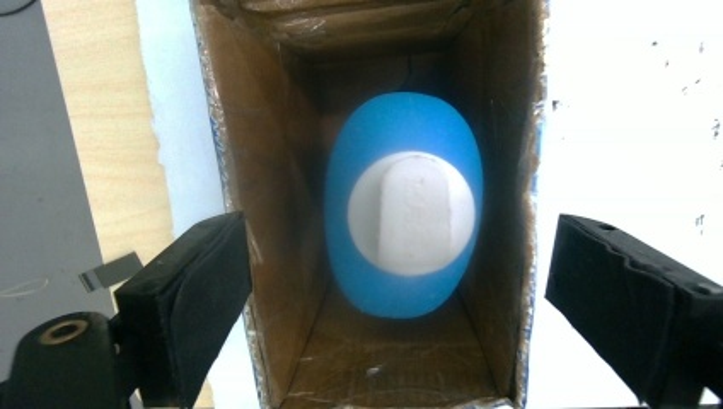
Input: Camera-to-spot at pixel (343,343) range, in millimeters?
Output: 187 mm
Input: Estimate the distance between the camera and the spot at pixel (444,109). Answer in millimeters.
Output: 115 mm
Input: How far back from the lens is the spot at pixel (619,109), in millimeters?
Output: 267 mm
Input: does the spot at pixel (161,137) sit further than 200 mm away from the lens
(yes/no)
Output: Yes
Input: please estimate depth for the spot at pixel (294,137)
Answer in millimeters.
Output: 194 mm
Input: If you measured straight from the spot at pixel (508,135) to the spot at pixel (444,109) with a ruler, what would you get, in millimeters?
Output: 28 mm
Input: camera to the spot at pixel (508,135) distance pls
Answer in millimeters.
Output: 127 mm
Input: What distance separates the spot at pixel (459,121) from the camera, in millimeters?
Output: 112 mm
